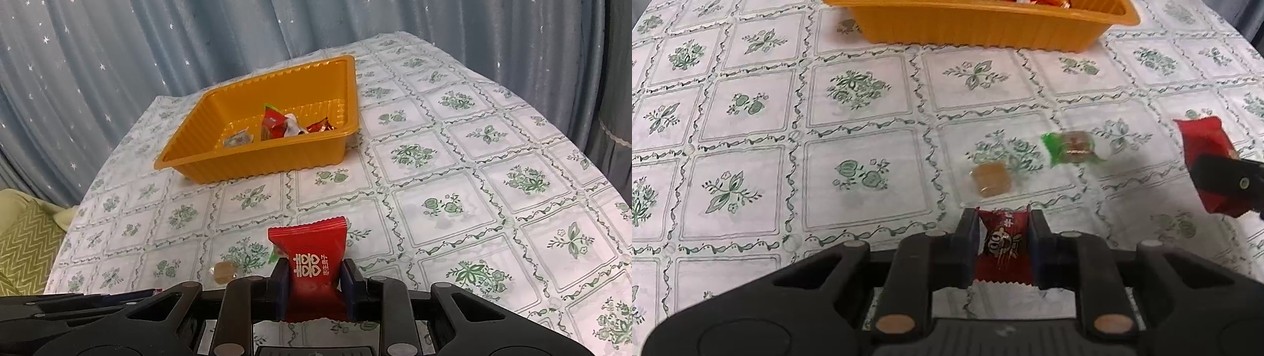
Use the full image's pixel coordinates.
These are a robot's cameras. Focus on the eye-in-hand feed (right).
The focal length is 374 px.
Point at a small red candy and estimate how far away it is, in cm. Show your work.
Position in the image: (1003, 244)
Endpoints: (1004, 209), (1004, 283)
Apparent size = 283 - 209 = 74 px
Real size ≈ 2.8 cm
Depth = focal length × real size / apparent size = 374 × 2.8 / 74 = 14.2 cm
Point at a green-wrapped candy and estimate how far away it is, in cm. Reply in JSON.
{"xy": [1072, 147], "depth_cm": 27.8}
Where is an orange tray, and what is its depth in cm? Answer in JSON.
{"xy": [963, 31], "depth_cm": 31.9}
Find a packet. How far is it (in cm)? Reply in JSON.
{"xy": [1207, 138], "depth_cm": 18.1}
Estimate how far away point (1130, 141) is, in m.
0.292
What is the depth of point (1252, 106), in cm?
35.1
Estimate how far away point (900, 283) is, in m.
0.074
